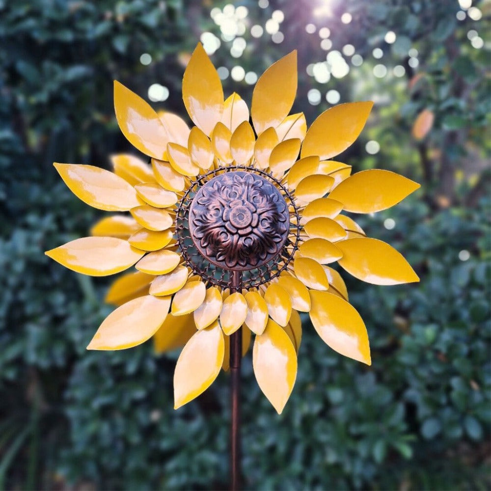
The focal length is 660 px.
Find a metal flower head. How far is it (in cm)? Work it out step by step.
Pixel: (234, 230)
Edges: (46, 253), (417, 185)
Size in pixels = sqrt((417 - 46)^2 + (253 - 185)^2) = 377 px
True size ≈ 53.9 cm
Depth = focal length * true size / size in pixels = 660 * 53.9 / 377 = 94.4 cm
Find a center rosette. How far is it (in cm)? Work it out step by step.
Pixel: (239, 220)
Edges: (190, 213), (288, 228)
Size in pixels = sqrt((288 - 190)^2 + (228 - 213)^2) = 99 px
True size ≈ 13.8 cm
Depth = focal length * true size / size in pixels = 660 * 13.8 / 99 = 92.0 cm
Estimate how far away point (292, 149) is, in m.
0.944
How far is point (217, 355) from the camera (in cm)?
90.3
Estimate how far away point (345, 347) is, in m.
0.907
